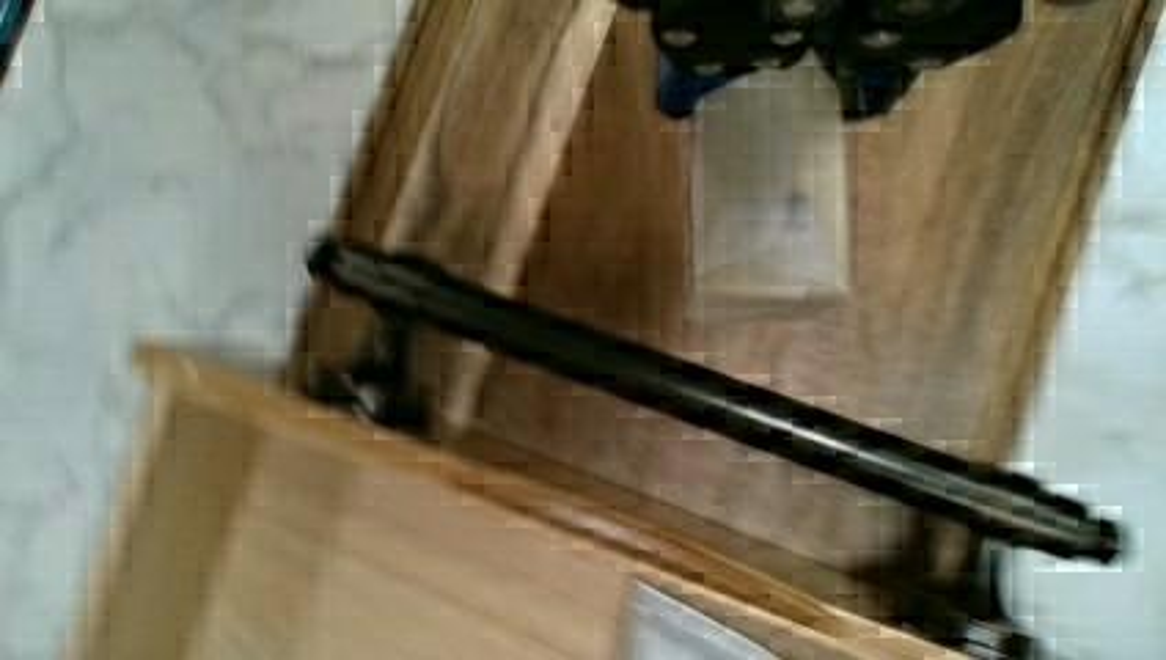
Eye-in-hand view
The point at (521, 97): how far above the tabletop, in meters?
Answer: 0.016
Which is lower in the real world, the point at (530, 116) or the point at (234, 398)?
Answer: point at (530, 116)
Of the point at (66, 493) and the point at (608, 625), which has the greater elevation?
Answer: point at (608, 625)
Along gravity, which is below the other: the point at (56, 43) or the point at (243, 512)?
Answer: point at (56, 43)
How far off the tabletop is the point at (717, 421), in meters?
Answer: 0.075
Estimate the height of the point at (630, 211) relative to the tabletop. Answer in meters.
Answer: 0.016
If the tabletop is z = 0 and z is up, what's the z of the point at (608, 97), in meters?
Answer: 0.016
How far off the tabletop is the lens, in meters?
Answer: 0.390
